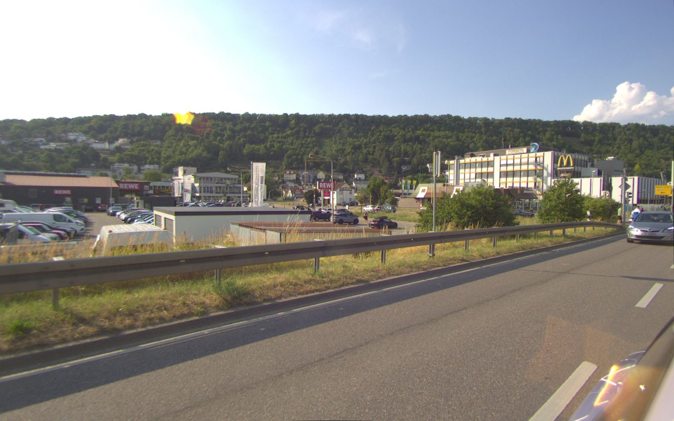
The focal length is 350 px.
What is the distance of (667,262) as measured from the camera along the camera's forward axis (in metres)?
9.69

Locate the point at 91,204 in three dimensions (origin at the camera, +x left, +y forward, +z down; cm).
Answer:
(5235, 7566, -40)

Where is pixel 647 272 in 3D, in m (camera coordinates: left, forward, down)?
(-7.36, 8.14, 1.49)

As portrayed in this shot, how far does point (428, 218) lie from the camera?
1785 centimetres

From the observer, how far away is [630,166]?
4519 centimetres

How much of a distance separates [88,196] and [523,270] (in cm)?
8823

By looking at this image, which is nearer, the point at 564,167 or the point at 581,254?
the point at 581,254

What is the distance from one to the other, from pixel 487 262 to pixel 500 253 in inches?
57.8

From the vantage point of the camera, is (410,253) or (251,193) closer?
(410,253)

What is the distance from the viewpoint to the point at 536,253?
11472 millimetres

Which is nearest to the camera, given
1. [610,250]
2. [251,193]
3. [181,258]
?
[181,258]

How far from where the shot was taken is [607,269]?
8454 millimetres

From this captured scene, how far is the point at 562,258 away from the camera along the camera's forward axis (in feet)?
34.1

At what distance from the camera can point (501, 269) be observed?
8.39m

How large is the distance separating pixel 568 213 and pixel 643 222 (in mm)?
14381

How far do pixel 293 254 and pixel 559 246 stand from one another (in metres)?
11.9

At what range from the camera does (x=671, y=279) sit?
734 centimetres

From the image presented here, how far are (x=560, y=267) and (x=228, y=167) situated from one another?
28897mm

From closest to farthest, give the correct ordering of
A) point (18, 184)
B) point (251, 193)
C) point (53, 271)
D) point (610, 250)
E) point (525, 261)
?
point (53, 271)
point (525, 261)
point (610, 250)
point (251, 193)
point (18, 184)

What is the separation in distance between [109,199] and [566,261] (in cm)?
8815

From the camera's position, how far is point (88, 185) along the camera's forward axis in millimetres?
75741

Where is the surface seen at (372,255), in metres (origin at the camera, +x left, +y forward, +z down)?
(-1.14, 9.93, 1.34)

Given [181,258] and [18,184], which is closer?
[181,258]
